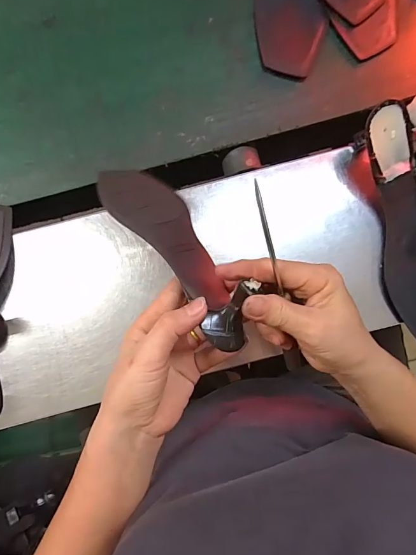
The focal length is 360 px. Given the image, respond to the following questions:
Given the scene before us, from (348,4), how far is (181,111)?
0.215 m

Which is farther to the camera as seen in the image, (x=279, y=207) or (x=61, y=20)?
(x=61, y=20)

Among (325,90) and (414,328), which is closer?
(414,328)

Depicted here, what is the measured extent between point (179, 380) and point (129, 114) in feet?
1.009

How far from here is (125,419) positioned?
0.249 m

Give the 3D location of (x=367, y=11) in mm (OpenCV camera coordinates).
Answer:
(176, -286, 429)

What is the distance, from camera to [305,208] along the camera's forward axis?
395 millimetres

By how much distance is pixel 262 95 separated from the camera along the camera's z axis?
1.403 ft

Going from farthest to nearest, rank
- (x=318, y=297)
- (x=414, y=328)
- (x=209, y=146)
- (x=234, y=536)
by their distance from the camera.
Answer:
(x=209, y=146)
(x=414, y=328)
(x=318, y=297)
(x=234, y=536)

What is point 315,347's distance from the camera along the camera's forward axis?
0.258 metres

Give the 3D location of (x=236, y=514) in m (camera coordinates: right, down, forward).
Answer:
(0.017, 0.144, 0.201)

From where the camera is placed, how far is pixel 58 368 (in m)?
0.377

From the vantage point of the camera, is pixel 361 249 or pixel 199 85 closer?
pixel 361 249

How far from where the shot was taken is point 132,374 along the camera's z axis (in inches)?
9.68

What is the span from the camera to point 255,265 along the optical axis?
0.262 meters

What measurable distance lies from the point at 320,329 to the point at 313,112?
281 mm

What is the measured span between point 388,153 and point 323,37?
16.2cm

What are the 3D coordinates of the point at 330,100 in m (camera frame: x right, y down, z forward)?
(0.136, -0.191, 0.422)

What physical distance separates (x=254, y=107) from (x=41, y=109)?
0.778 feet

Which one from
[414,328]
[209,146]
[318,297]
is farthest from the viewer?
[209,146]

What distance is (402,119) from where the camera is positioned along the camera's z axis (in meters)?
0.357

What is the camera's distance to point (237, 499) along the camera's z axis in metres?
0.208

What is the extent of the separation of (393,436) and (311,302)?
0.149 m
